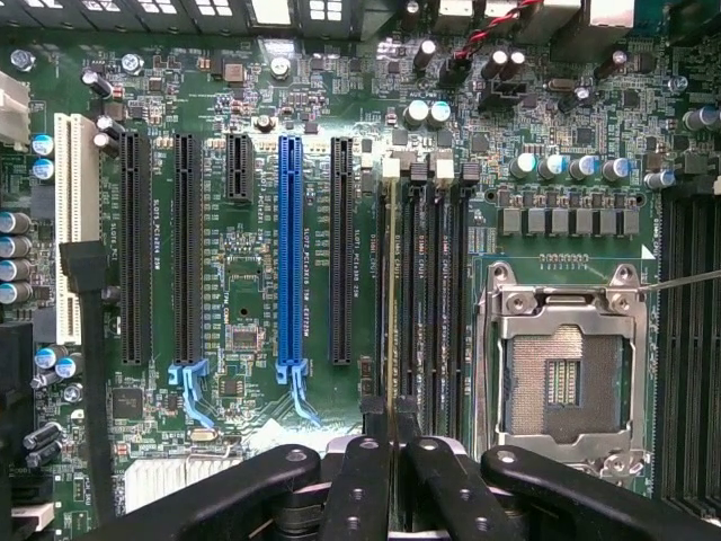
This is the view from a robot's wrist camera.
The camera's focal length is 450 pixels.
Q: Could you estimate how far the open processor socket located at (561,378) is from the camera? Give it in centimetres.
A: 18.9 centimetres
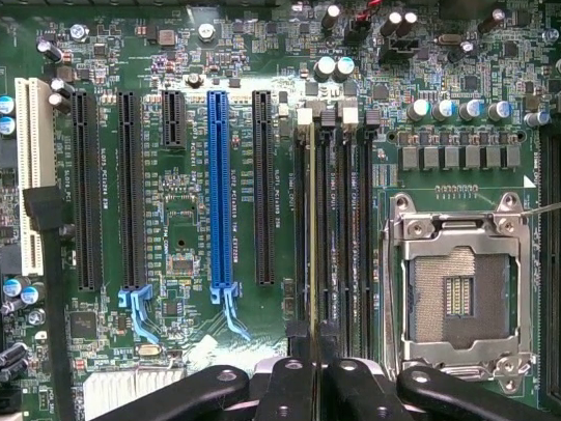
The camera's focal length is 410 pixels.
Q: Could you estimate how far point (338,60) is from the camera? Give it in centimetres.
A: 19.6 centimetres
